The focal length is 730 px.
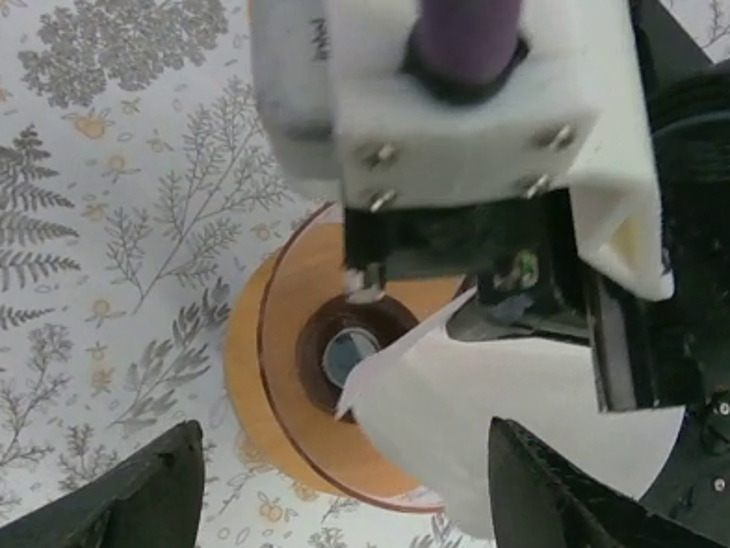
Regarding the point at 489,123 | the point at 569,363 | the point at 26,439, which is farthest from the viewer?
the point at 26,439

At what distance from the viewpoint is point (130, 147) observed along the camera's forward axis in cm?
44.8

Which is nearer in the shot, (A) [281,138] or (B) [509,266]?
(A) [281,138]

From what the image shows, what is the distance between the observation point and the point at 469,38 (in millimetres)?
73

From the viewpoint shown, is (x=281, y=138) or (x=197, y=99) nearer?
(x=281, y=138)

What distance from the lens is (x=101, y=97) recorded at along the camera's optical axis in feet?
1.474

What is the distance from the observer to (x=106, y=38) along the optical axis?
458 millimetres

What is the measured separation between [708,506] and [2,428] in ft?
1.532

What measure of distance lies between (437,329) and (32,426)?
0.279 meters

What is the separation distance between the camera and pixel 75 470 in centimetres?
39.9

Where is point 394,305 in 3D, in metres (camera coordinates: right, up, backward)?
(0.013, -0.014, -0.323)

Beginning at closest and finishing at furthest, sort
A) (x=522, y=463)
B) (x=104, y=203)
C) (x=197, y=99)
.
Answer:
(x=522, y=463) < (x=104, y=203) < (x=197, y=99)

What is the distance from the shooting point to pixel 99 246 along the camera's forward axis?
430 millimetres

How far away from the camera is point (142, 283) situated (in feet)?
1.418

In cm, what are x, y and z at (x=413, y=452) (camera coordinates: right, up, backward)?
(1.5, -5.6, -22.3)

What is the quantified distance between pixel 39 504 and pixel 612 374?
364 millimetres

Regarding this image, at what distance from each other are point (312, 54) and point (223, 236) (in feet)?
1.249

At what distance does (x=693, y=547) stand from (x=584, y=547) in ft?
0.041

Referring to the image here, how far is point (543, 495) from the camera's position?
10.2 centimetres

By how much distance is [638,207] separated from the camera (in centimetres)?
10.2

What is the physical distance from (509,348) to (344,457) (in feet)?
0.367

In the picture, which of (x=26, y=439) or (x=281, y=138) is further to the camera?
(x=26, y=439)

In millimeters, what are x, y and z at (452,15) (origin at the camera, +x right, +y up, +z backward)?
(8, 24, -72)
